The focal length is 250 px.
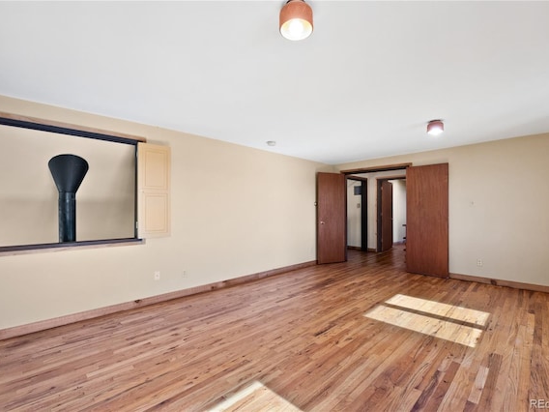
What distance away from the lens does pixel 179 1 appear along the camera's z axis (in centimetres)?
146

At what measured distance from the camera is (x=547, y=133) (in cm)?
380

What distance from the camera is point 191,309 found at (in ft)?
11.0

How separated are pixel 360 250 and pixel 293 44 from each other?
277 inches

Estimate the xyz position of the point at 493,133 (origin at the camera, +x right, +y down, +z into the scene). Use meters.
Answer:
(3.45, -1.13, 3.87)

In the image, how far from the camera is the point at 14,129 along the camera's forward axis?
10.2 feet

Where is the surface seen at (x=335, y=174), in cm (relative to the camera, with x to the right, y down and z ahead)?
(153, -77, 622)

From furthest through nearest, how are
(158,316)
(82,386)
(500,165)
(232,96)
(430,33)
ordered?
1. (500,165)
2. (158,316)
3. (232,96)
4. (82,386)
5. (430,33)

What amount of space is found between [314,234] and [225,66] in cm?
463

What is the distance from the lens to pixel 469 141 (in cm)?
433

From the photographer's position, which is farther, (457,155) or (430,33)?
(457,155)

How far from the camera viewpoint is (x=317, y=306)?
11.2 feet

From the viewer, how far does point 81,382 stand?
6.56ft

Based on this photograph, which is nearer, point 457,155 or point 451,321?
point 451,321

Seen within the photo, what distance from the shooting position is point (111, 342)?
2574mm

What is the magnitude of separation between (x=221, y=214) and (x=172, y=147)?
4.28ft

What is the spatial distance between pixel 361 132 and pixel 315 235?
2959 mm

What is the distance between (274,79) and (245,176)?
255cm

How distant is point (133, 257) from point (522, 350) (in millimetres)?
4376

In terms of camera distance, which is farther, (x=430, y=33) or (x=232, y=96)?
(x=232, y=96)

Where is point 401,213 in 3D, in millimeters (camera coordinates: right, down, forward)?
(4780, 272, 9356)

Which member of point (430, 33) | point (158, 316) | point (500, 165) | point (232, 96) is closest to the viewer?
point (430, 33)

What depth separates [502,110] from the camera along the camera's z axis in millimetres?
2940
